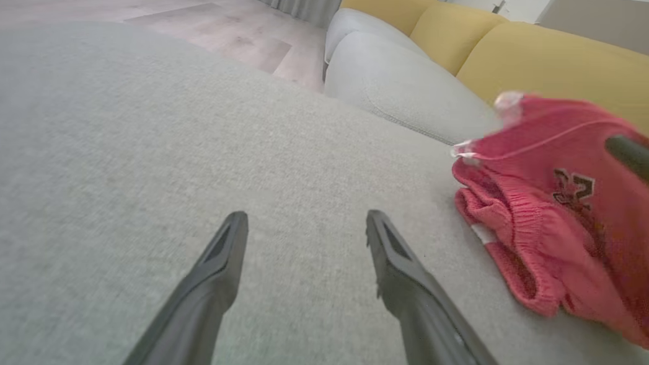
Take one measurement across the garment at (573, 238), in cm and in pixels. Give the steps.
Real size ≈ 13.9 cm
Opposite edges: (548, 316), (613, 115)
Apparent size = √((613 − 548)² + (316 − 115)²) = 211 px
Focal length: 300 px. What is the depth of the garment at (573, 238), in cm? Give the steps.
Distance = focal length × real size / apparent size = 300 × 13.9 / 211 = 19.8 cm
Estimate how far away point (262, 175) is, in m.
0.214
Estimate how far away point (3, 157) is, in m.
0.155
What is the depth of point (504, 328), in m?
0.189
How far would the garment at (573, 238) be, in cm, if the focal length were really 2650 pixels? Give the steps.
Distance = focal length × real size / apparent size = 2650 × 13.9 / 211 = 174.6 cm
